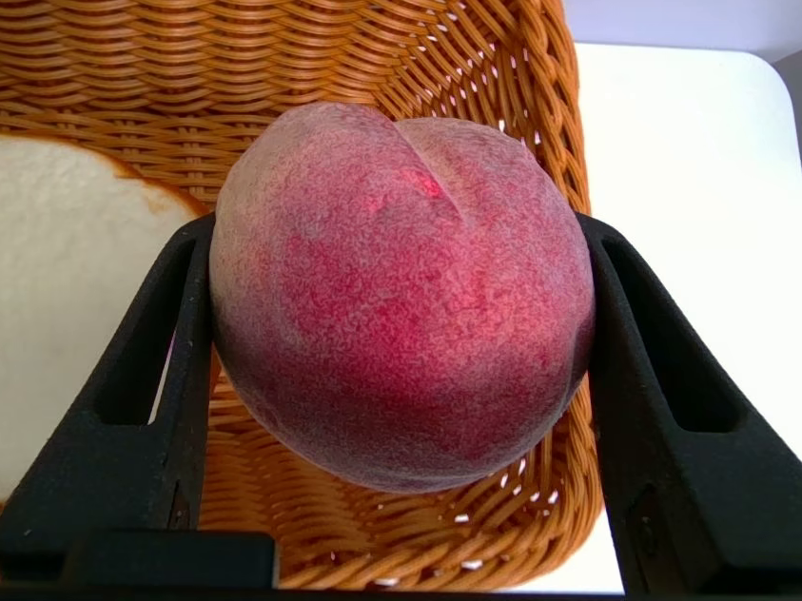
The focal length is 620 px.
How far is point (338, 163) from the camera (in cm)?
9.5
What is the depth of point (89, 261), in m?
0.200
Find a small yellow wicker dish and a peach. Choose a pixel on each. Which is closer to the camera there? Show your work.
Small yellow wicker dish: pixel (122, 33), depth ≈ 19.9 cm
Peach: pixel (401, 276), depth ≈ 8.6 cm
Comparison: 8.6 < 19.9
Closer: peach
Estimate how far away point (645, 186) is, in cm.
30.2
